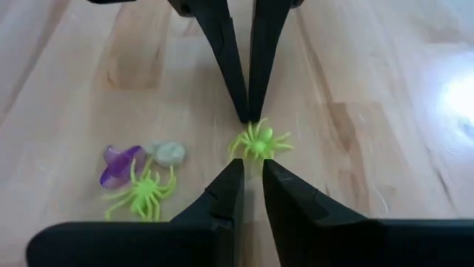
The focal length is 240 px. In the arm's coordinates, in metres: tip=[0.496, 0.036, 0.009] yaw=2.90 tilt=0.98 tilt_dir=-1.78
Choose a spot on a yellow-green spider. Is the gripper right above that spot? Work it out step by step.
Yellow-green spider: pixel (259, 142)
Going straight down, the gripper lands at: (258, 179)
Offset right in the image ≈ 0.002 m
Offset up in the image ≈ 0.019 m
Image right, in the arm's axes = (cos(yaw), sin(yaw)) = (cos(2.90), sin(2.90)) = (-0.971, 0.239)
Image up, in the arm's axes = (-sin(yaw), cos(yaw)) = (-0.239, -0.971)
Move = offset right · image right + offset up · image up = 0.002 · (-0.971, 0.239) + 0.019 · (-0.239, -0.971) = (-0.006, -0.018) m
New position = tip + move = (0.496, 0.036) + (-0.006, -0.018) = (0.490, 0.018) m
Distance to move = √((-0.006)² + (-0.018)²) = 0.019 m
Lined up (within 0.02 m)? 0.019 < 0.02, so yes
